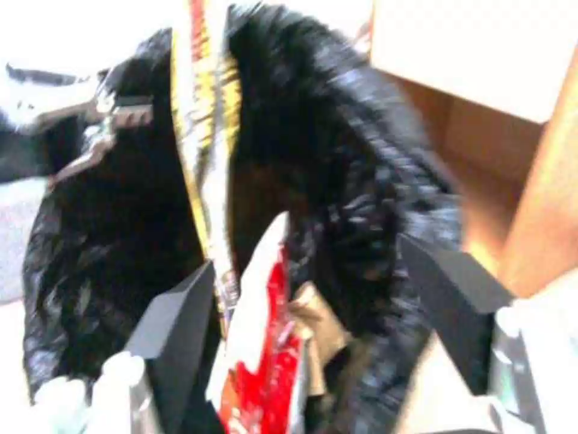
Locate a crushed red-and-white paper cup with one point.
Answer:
(265, 350)

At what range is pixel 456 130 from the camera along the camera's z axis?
823 mm

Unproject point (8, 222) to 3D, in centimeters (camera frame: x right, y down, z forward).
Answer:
(-48.4, 1.3, 50.4)

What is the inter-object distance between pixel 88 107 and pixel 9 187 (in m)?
0.45

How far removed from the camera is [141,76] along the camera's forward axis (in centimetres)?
23.1

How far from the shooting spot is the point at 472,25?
1.432ft

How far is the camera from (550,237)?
47.9cm

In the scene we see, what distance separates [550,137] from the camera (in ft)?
1.24

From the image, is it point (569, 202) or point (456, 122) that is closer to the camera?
point (569, 202)

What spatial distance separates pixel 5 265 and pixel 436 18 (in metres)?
0.82

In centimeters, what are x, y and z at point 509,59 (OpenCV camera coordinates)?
(30.2, -15.7, 40.1)

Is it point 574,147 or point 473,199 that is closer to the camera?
point 574,147

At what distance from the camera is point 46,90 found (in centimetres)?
19.1

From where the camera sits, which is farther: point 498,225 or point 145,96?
point 498,225

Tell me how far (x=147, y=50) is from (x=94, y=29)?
0.33 m

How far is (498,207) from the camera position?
2.077ft

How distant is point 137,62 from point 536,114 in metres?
0.47

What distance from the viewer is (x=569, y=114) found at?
376 mm
